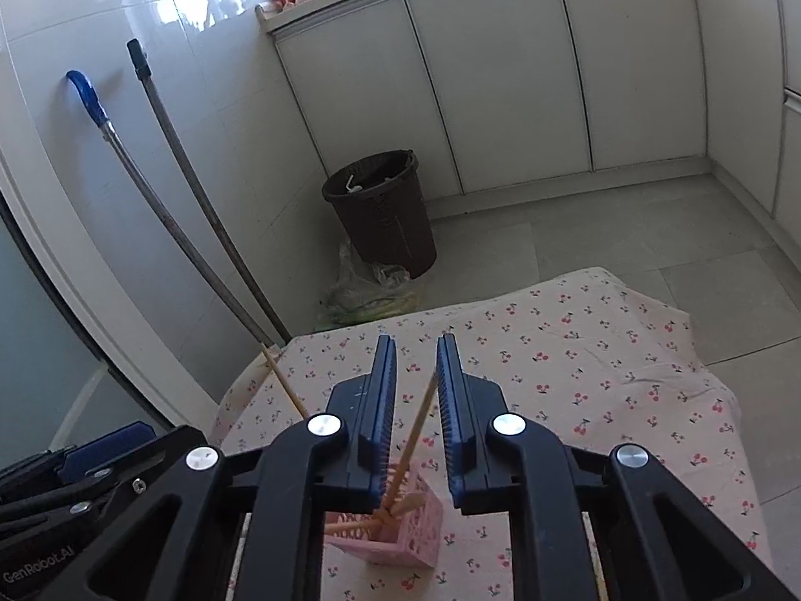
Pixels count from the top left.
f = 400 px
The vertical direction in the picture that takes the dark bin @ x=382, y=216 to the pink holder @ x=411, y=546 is down.
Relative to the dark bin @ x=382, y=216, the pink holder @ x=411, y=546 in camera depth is closer.
